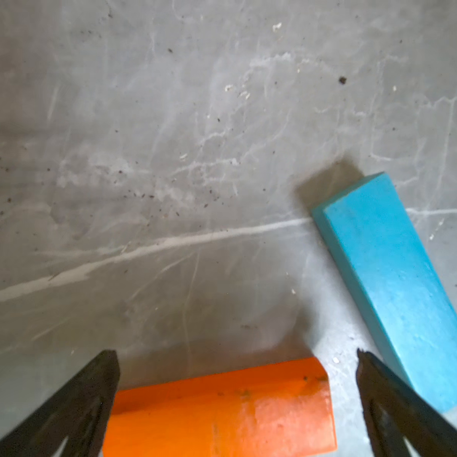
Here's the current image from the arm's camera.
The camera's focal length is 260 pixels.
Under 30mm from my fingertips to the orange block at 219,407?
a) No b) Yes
b) Yes

